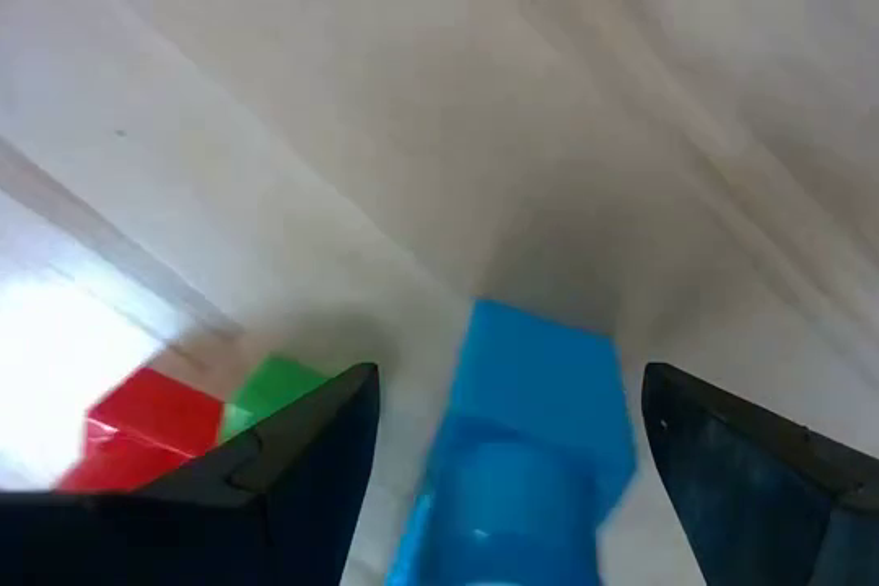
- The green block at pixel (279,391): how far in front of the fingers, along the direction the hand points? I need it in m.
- 0.008m
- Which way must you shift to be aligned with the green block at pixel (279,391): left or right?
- Left
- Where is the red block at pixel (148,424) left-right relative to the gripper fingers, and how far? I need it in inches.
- Left by 3.4in
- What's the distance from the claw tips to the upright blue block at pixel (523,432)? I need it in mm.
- 26mm
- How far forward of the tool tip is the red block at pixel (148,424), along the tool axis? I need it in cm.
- 0.9cm
